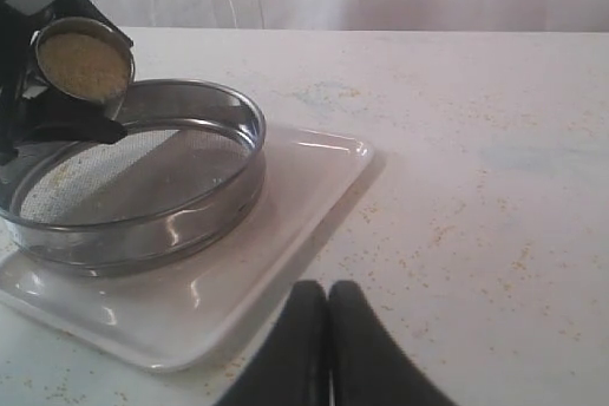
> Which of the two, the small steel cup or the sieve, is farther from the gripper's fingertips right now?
small steel cup
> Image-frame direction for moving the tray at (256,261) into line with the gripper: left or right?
right
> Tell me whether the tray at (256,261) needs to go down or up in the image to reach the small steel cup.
up
